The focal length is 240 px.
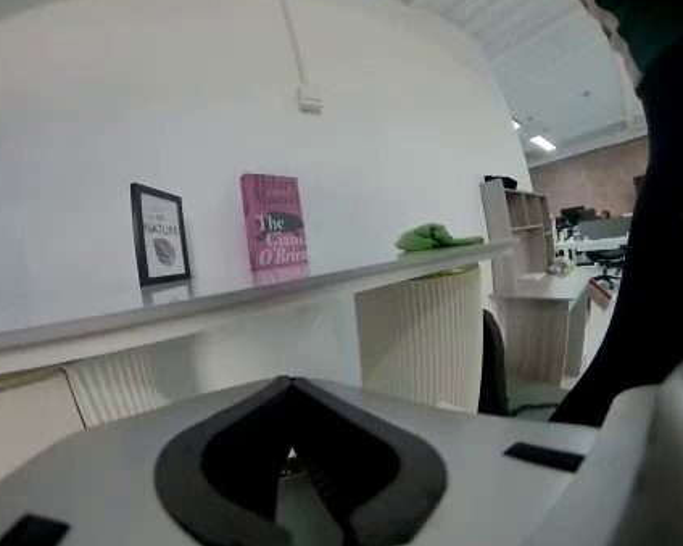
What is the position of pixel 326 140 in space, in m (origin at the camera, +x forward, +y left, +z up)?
(0.785, 0.039, 0.460)

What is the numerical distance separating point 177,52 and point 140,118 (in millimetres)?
304

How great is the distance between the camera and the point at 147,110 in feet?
1.599

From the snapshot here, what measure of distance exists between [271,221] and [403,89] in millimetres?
983

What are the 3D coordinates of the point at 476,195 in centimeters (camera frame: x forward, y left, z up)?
(122.5, -72.0, 39.3)

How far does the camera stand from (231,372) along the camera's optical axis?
655 mm

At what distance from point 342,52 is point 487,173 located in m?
1.018

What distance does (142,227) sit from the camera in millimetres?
348

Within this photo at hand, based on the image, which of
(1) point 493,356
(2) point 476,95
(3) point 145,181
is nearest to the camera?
(3) point 145,181

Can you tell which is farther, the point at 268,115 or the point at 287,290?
the point at 268,115

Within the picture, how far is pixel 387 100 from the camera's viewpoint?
940mm

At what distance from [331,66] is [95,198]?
0.980 metres

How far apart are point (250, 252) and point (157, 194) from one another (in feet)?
0.817

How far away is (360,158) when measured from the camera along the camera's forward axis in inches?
33.56

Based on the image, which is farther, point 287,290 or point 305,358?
point 305,358

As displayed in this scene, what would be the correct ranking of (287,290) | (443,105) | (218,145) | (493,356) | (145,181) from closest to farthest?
(287,290), (145,181), (218,145), (493,356), (443,105)

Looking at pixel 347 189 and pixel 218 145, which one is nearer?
pixel 218 145

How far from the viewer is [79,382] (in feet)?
0.438

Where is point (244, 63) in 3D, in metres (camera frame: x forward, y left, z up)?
(0.634, 0.302, 0.740)

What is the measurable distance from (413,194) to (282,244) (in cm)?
63.9

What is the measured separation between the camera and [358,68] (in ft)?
2.868

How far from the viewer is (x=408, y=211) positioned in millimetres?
962

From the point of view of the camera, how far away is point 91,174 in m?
0.417
